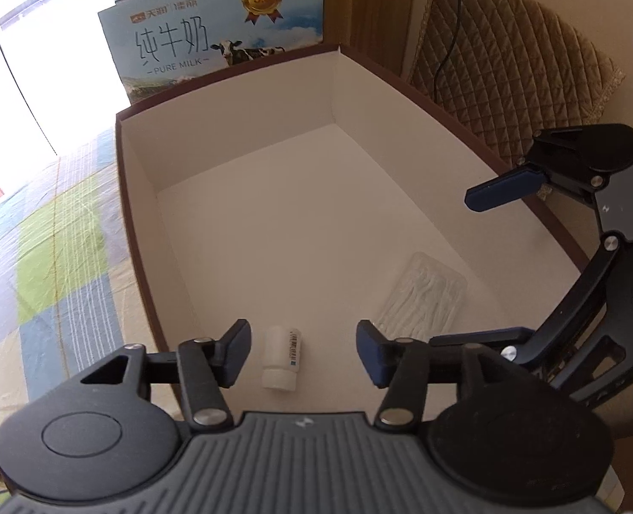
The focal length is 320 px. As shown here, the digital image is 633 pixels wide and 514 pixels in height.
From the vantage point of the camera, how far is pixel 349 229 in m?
0.30

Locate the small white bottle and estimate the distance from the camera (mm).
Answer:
(283, 357), 215 mm

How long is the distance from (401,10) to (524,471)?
0.82 meters

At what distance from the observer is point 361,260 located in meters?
0.28

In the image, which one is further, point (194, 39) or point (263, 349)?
point (194, 39)

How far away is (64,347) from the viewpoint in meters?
0.23

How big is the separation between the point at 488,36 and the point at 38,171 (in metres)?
0.84

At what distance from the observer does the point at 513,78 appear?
0.44 metres

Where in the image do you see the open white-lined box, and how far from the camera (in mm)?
[242, 157], 344 mm

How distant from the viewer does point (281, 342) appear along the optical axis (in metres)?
0.22

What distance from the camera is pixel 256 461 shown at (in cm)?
4.8

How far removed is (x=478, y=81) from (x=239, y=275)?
0.59m

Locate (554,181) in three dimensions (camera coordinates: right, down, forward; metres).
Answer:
(0.134, -0.041, 0.137)

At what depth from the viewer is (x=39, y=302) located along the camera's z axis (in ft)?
0.82

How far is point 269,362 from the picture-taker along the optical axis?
0.21 meters

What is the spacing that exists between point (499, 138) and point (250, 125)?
50.2 centimetres

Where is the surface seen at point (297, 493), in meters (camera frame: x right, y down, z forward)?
(-0.003, 0.039, 0.042)

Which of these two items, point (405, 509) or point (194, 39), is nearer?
point (405, 509)

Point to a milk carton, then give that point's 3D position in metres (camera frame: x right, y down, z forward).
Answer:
(217, 38), at (-0.115, -0.257, 0.296)

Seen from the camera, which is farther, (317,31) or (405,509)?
(317,31)
